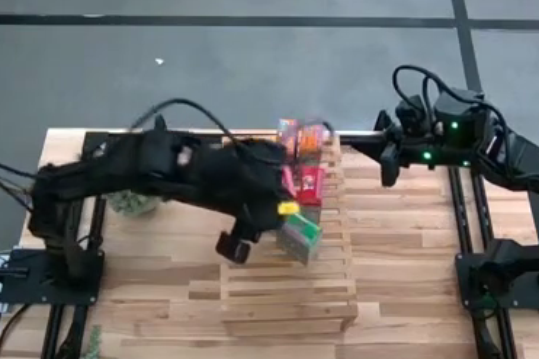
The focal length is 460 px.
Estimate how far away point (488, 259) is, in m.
0.912
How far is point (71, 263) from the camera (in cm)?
90.3
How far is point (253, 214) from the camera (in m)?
0.621
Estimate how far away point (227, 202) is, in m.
0.615
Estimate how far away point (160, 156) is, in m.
0.536
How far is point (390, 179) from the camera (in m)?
0.723
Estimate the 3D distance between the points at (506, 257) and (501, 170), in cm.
28.5
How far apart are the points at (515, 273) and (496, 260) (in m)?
0.045
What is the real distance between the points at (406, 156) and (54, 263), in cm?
67.2
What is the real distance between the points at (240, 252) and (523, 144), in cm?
44.9
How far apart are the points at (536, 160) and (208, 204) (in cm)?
48.3
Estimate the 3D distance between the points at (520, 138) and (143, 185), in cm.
54.9
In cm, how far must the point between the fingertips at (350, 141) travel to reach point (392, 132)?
7.5
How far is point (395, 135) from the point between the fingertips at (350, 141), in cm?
7.9
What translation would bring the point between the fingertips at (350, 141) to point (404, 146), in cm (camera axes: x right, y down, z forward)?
7.6, 1.7, -6.8
